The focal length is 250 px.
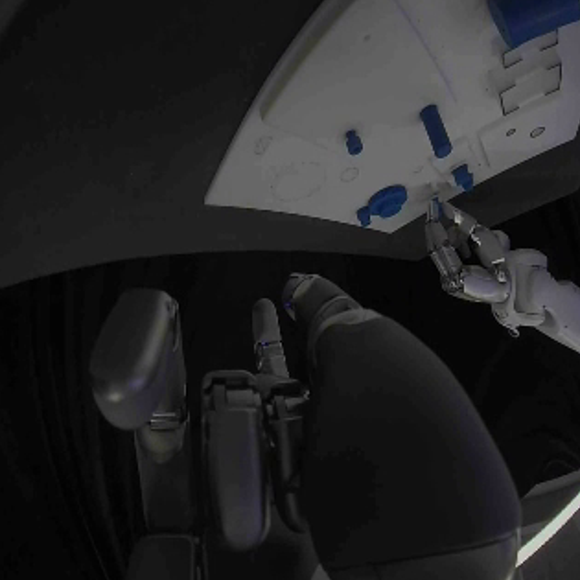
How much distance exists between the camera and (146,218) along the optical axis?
0.809ft

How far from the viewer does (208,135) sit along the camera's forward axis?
19.4 centimetres

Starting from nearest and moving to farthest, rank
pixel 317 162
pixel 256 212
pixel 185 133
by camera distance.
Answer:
pixel 185 133
pixel 317 162
pixel 256 212

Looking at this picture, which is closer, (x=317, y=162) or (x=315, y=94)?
(x=315, y=94)

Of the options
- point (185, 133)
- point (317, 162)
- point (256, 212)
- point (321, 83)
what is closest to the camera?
point (321, 83)

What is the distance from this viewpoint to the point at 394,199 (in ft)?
1.122

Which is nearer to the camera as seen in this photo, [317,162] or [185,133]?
[185,133]

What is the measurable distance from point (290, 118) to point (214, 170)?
9.1 centimetres

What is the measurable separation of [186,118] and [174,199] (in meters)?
0.087

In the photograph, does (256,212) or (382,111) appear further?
(256,212)

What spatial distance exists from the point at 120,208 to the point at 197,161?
8.8 centimetres

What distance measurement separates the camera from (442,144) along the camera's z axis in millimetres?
176

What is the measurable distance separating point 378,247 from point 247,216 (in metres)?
0.389

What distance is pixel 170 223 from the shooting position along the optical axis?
27.2 cm

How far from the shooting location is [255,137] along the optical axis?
0.666 ft

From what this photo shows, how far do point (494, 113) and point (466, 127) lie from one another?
0.037 metres

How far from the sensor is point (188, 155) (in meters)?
0.204

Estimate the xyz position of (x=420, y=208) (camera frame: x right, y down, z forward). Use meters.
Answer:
(0.245, -0.134, 0.431)

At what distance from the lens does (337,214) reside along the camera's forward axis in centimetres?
38.2

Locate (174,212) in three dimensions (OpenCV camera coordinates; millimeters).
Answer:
(-128, -71, 261)

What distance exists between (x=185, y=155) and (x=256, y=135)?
0.207 ft

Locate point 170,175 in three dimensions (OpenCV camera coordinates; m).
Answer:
(-0.111, -0.087, 0.214)

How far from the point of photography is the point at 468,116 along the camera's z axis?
0.208 meters
